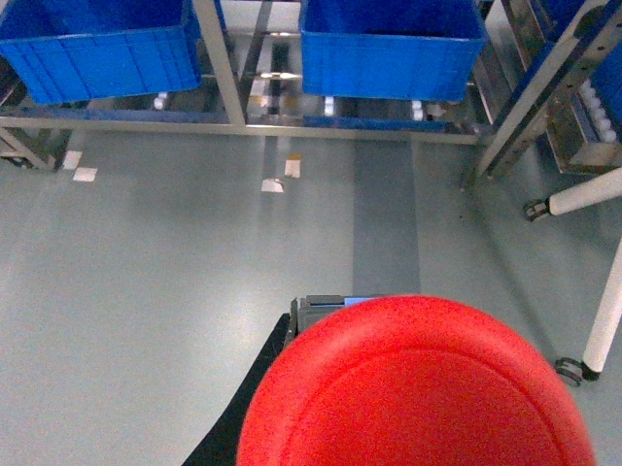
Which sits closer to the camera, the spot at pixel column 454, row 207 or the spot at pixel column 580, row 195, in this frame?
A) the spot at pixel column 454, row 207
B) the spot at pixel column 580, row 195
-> B
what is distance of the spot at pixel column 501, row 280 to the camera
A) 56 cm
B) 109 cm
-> B
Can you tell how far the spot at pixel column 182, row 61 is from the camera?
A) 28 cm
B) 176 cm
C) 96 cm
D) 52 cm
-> C
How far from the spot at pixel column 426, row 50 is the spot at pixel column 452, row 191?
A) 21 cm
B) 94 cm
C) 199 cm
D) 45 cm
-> D
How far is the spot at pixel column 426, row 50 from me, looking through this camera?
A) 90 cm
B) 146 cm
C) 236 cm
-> A
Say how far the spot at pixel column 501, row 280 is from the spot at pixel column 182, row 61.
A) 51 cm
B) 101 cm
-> B
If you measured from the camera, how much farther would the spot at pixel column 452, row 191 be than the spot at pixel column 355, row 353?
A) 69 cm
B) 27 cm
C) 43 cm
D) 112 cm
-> D
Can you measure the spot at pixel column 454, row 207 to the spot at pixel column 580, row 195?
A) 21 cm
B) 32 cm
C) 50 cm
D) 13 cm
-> B
